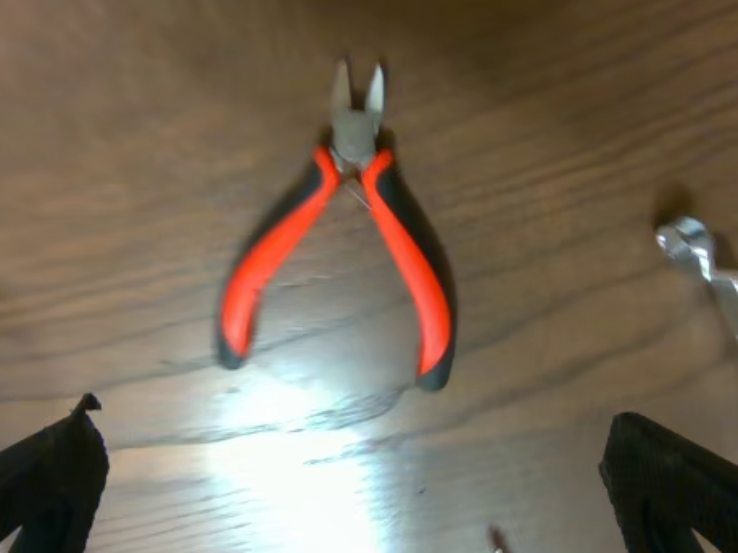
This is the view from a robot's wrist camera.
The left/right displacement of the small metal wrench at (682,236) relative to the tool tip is 10.8 cm right.
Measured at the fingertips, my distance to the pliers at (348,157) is 10.6 cm.
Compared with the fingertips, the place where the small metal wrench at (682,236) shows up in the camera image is higher.
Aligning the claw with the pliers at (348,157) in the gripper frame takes 0.1 cm left and 3.2 cm up.
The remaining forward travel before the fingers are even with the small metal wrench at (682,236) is 8.8 cm.
